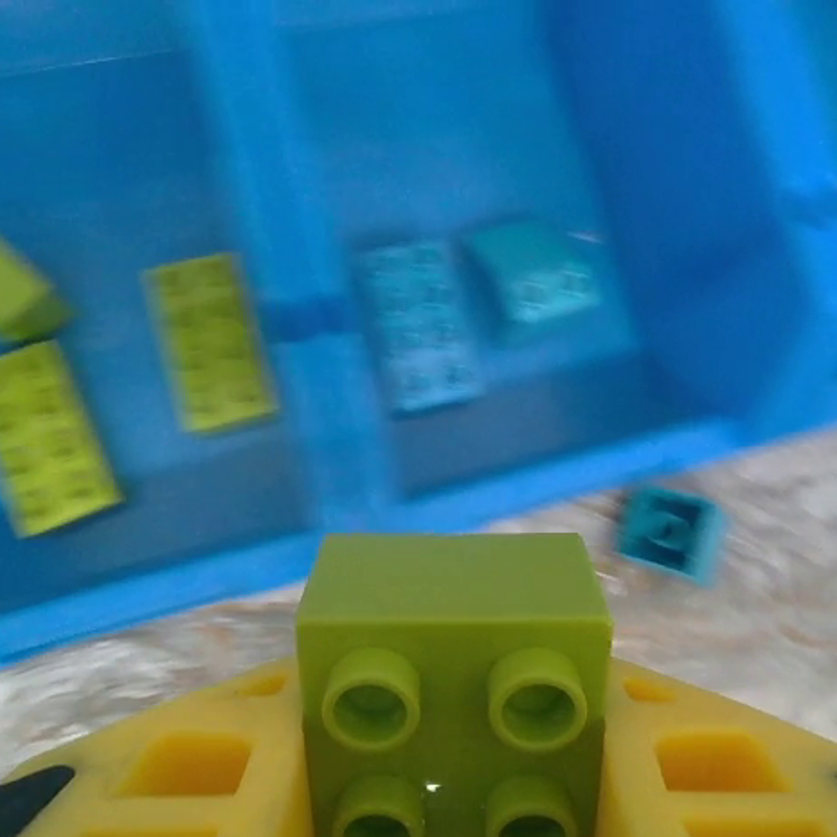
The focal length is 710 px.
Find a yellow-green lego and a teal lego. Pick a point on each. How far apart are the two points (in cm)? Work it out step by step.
Yellow-green lego: at (452, 630), depth ≈ 6.9 cm
Teal lego: at (674, 533), depth ≈ 28.1 cm
Gap in the image plane ≈ 9.4 cm
Depth gap = 28.1 - 6.9 = 21.2 cm
Total distance = sqrt(gap in the image plane^2 + depth gap^2) = sqrt(9.4^2 + 21.2^2) = 23.2 cm
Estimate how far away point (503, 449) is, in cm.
29.4
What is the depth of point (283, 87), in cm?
18.5
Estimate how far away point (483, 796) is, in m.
0.074
